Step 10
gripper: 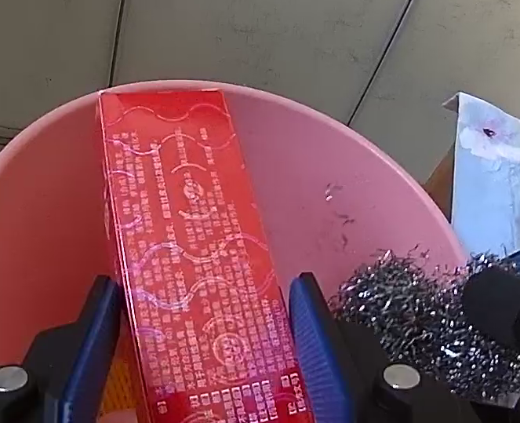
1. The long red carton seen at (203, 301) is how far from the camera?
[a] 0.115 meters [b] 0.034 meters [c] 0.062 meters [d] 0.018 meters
[a] 0.115 meters
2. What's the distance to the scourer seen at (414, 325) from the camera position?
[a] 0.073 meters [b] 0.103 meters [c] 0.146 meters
[c] 0.146 meters
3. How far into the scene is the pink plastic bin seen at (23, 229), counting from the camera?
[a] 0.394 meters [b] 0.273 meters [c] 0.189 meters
[c] 0.189 meters
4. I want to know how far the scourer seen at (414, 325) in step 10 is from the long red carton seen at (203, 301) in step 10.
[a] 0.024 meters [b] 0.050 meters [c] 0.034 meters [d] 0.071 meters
[d] 0.071 meters
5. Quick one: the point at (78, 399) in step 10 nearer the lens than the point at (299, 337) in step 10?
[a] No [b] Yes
[b] Yes
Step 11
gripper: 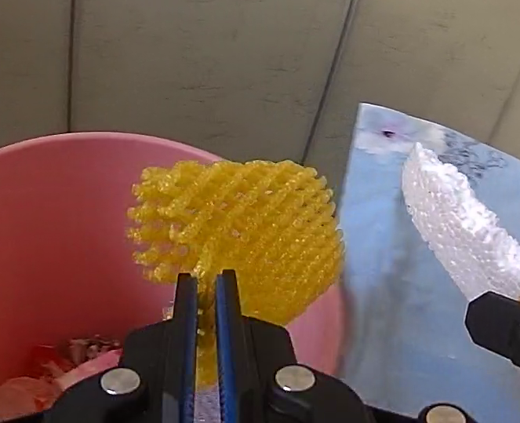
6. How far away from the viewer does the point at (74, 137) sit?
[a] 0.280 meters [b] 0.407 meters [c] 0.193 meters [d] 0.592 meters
[a] 0.280 meters
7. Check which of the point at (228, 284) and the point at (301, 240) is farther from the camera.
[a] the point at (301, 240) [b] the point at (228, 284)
[a] the point at (301, 240)
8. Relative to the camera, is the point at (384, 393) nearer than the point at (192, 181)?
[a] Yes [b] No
[b] No
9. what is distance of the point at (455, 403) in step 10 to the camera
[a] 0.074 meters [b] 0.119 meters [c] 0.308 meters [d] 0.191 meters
[a] 0.074 meters
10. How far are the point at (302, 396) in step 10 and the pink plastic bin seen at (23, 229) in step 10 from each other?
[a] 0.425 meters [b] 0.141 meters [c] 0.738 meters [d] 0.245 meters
[b] 0.141 meters
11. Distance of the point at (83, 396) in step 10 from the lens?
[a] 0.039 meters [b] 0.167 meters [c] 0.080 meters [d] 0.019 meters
[c] 0.080 meters
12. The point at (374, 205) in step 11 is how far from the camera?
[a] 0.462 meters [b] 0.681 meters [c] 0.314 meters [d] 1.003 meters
[c] 0.314 meters
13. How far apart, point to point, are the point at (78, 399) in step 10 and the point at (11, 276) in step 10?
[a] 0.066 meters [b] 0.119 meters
[b] 0.119 meters
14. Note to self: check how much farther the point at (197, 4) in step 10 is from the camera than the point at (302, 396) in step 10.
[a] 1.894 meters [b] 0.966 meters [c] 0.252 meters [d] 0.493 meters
[d] 0.493 meters
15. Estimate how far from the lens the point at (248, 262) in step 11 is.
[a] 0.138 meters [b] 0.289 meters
[a] 0.138 meters
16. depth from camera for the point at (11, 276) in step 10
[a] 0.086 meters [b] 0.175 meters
[b] 0.175 meters
